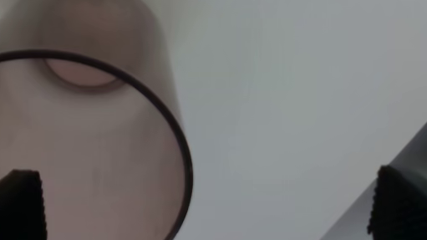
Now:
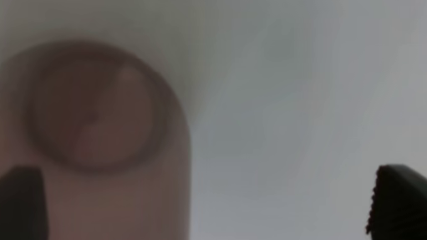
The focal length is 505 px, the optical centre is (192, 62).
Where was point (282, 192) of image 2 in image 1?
[222, 107]
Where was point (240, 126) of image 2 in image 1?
[196, 49]
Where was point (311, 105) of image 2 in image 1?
[251, 36]
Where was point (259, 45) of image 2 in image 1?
out of view
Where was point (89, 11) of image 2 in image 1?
out of view
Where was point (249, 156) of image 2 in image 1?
[200, 74]
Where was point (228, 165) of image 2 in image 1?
[183, 81]
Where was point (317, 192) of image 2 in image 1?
[248, 108]
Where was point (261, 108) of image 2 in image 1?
[214, 35]
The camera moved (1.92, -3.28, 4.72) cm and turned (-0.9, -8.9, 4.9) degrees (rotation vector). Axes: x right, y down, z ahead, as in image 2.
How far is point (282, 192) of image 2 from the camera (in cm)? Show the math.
Same point in image 1: (222, 107)
Lens distortion: small
With the camera's turn undone = (222, 107) rotated by (0.9, 8.9, -4.9) degrees = (305, 94)
Parallax in y = 94 - 192 = -98 px
Pixels from centre = 94 - 62 = 32 px
Depth = (focal length * move down - pixels from centre * move ahead) / parallax = (505 * (-3.28) - 32 * 4.72) / (-98) = (-1656.4 - 151.04) / (-98) = -1807.44 / (-98) = 18.4 cm
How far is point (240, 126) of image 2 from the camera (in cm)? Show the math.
Same point in image 1: (196, 49)
Lens distortion: small
With the camera's turn undone = (196, 49) rotated by (0.9, 8.9, -4.9) degrees = (274, 37)
Parallax in y = 37 - 126 = -89 px
Pixels from centre = 37 - 62 = -25 px
Depth = (focal length * move down - pixels from centre * move ahead) / parallax = (505 * (-3.28) - (-25) * 4.72) / (-89) = (-1656.4 - (-118)) / (-89) = -1538.4 / (-89) = 17.3 cm
